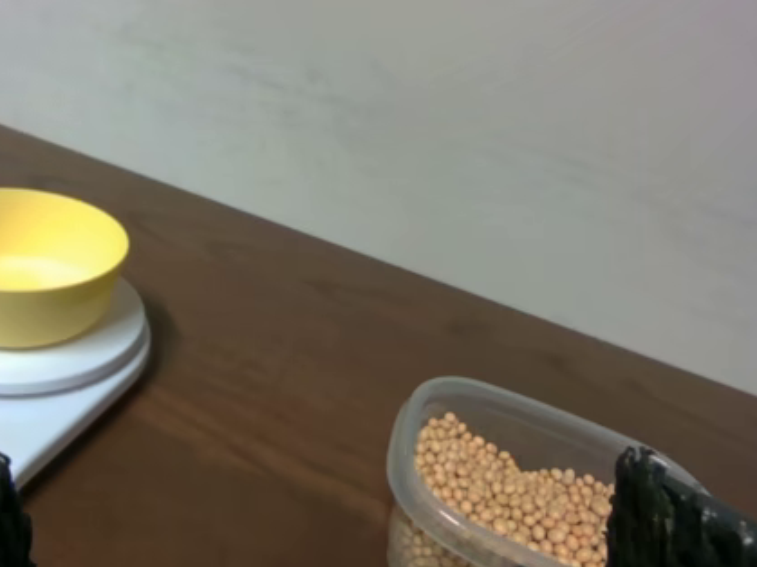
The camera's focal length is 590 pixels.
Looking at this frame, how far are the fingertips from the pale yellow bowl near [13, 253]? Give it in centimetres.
32.6 centimeters

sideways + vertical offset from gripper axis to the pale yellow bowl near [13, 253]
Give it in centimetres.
18.2 centimeters left, 4.3 centimeters down

